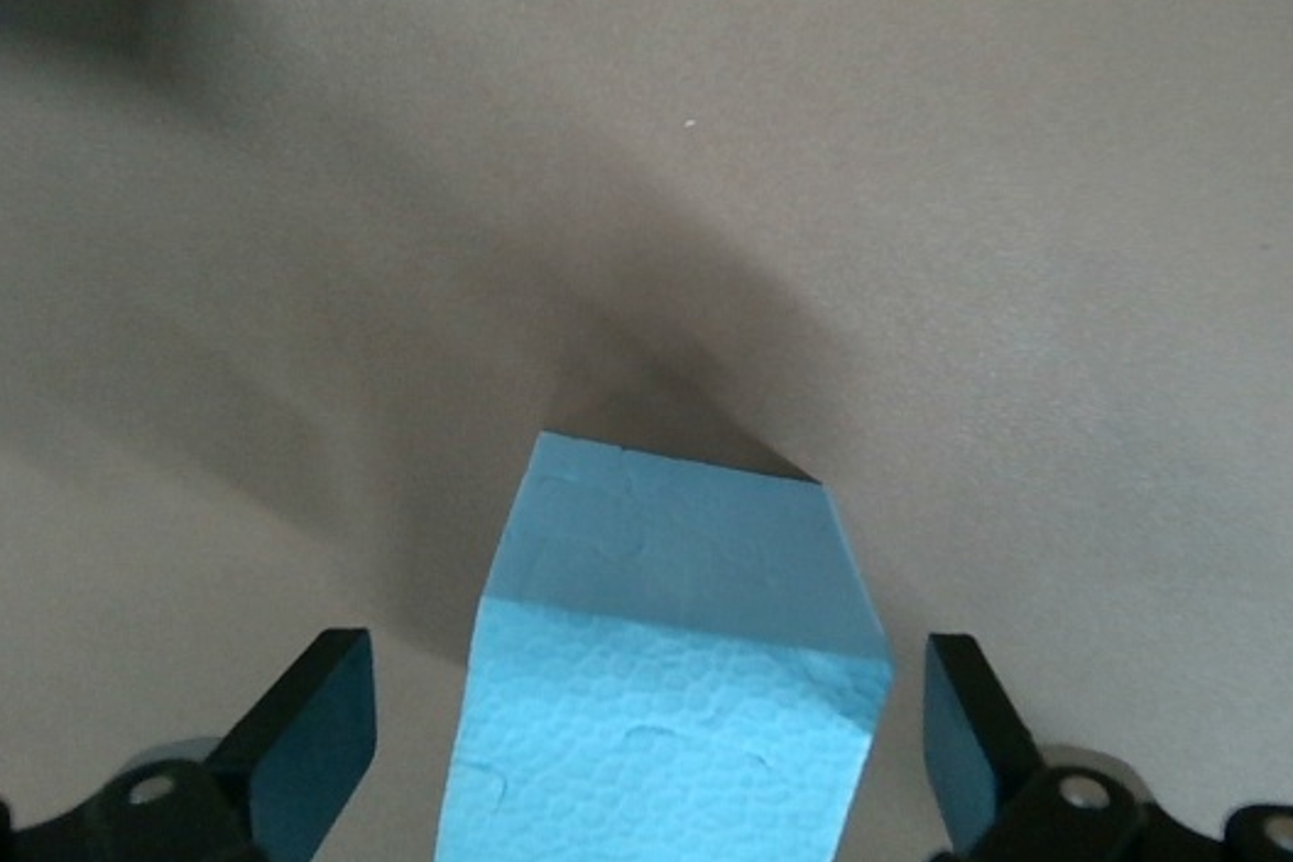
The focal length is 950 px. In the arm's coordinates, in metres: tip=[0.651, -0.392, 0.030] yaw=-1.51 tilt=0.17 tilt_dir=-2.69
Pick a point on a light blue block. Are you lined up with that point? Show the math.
Light blue block: pixel (682, 674)
Spot straight below the gripper: (648, 687)
Offset right in the image: about 0.004 m
Offset up in the image: about 0.023 m
Image right, in the arm's axes = (cos(yaw), sin(yaw)) = (cos(-1.51), sin(-1.51)) = (0.061, -0.998)
Image up, in the arm's axes = (-sin(yaw), cos(yaw)) = (0.998, 0.061)
Move = offset right * image right + offset up * image up = 0.004 * (0.061, -0.998) + 0.023 * (0.998, 0.061) = (0.023, -0.003) m
Goal = tip + move = (0.651, -0.392) + (0.023, -0.003) = (0.674, -0.395) m
Length of the move = sqrt(0.023^2 + (-0.003)^2) = 0.023 m
Lined up (within 0.02 m)? 0.023 >= 0.02, so no
